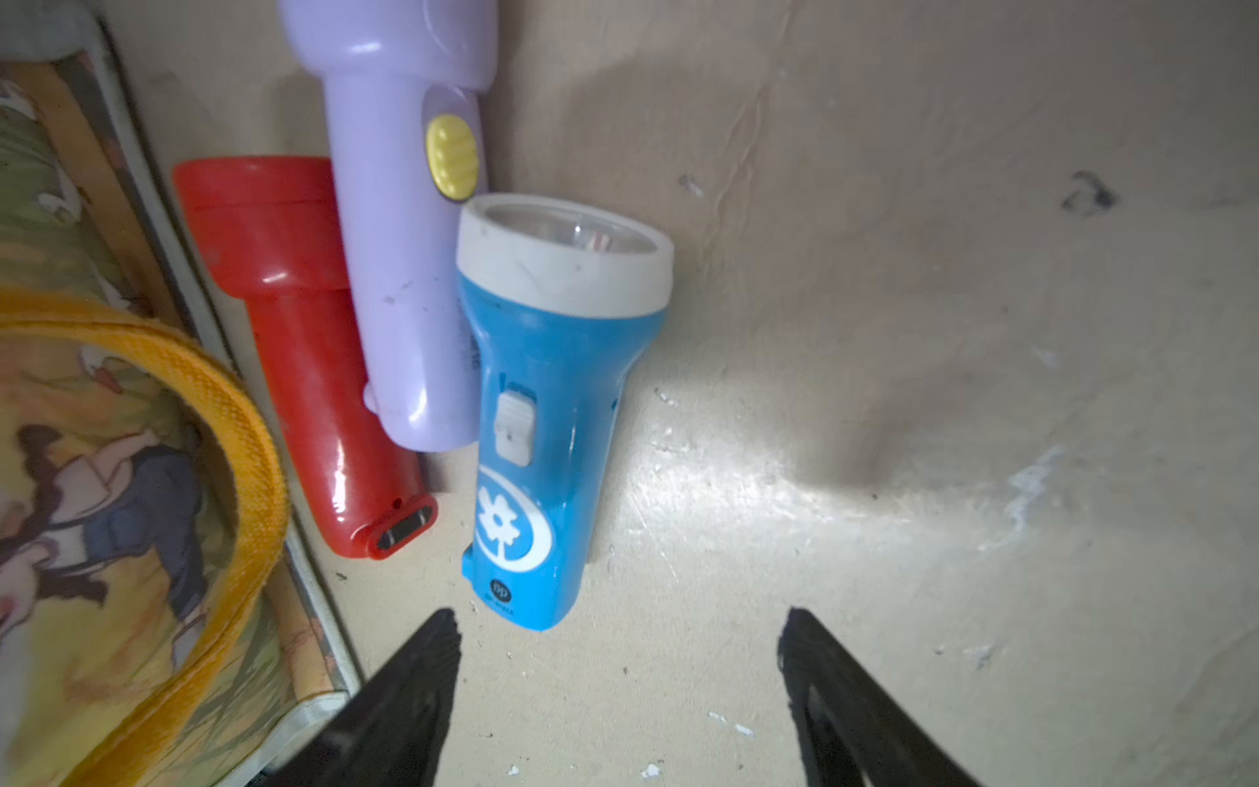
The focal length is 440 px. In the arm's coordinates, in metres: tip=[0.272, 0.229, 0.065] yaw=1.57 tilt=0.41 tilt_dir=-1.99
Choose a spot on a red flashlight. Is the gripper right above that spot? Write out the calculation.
Red flashlight: pixel (259, 203)
Spot straight below the gripper: (684, 516)
Gap right in the picture ≈ -0.104 m
Gap up in the picture ≈ 0.085 m
Picture right, in the arm's axes = (cos(yaw), sin(yaw)) = (cos(1.57), sin(1.57)) = (0.001, 1.000)
Picture up, in the arm's axes = (-sin(yaw), cos(yaw)) = (-1.000, 0.001)
Move = gap right · picture right + gap up · picture up = -0.104 · (0.001, 1.000) + 0.085 · (-1.000, 0.001) = (-0.085, -0.104) m
Goal = tip + move = (0.272, 0.229) + (-0.085, -0.104) = (0.187, 0.125) m
Distance to move = √((-0.085)² + (-0.104)²) = 0.134 m
Lined up (within 0.02 m)? 0.134 ≥ 0.02, so no
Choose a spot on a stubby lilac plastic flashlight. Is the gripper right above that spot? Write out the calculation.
Stubby lilac plastic flashlight: pixel (404, 58)
Spot straight below the gripper: (684, 516)
Gap right in the picture ≈ -0.055 m
Gap up in the picture ≈ 0.110 m
Picture right, in the arm's axes = (cos(yaw), sin(yaw)) = (cos(1.57), sin(1.57)) = (0.001, 1.000)
Picture up, in the arm's axes = (-sin(yaw), cos(yaw)) = (-1.000, 0.001)
Move = gap right · picture right + gap up · picture up = -0.055 · (0.001, 1.000) + 0.110 · (-1.000, 0.001) = (-0.110, -0.055) m
Goal = tip + move = (0.272, 0.229) + (-0.110, -0.055) = (0.162, 0.174) m
Distance to move = √((-0.110)² + (-0.055)²) = 0.123 m
Lined up (within 0.02 m)? 0.123 ≥ 0.02, so no
